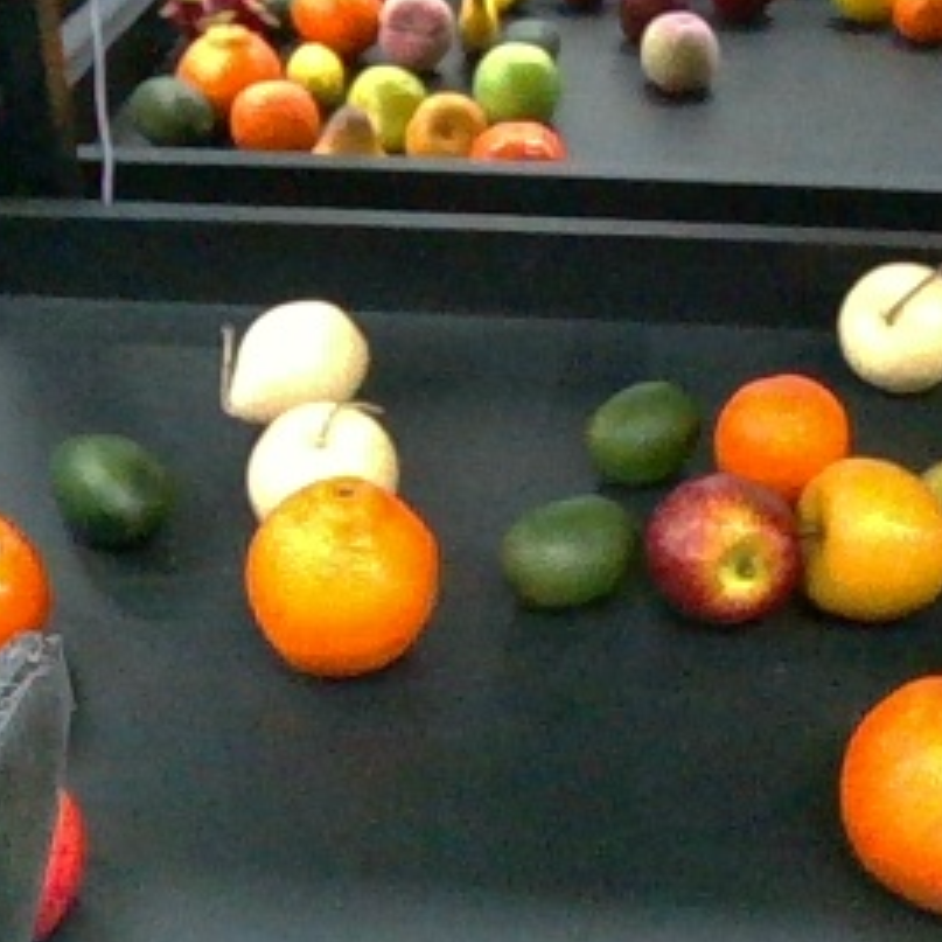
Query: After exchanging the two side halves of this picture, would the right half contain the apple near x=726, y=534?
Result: no
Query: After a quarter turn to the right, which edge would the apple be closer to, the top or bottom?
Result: bottom
